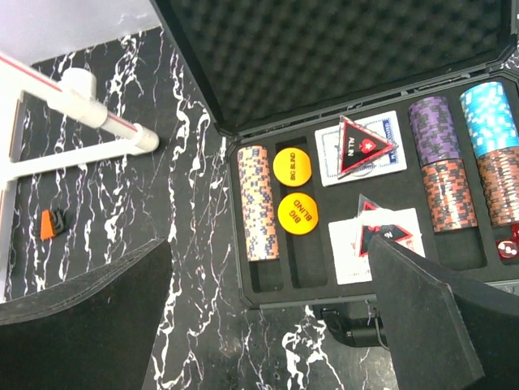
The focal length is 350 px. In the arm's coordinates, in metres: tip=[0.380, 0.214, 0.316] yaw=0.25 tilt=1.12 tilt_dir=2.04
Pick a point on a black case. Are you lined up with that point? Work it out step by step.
Black case: at (297, 62)
Spot straight below the gripper: (372, 259)
Gap right in the picture ≈ -0.056 m
Gap up in the picture ≈ 0.218 m
Picture right, in the arm's axes = (cos(yaw), sin(yaw)) = (cos(0.25), sin(0.25)) = (0.969, 0.247)
Picture up, in the arm's axes = (-sin(yaw), cos(yaw)) = (-0.247, 0.969)
Move = gap right × picture right + gap up × picture up = -0.056 × (0.969, 0.247) + 0.218 × (-0.247, 0.969) = (-0.108, 0.197) m
Goal = tip + move = (0.380, 0.214) + (-0.108, 0.197) = (0.272, 0.411) m
Distance to move = √((-0.108)² + 0.197²) = 0.225 m
Lined up (within 0.02 m)? 0.225 ≥ 0.02, so no
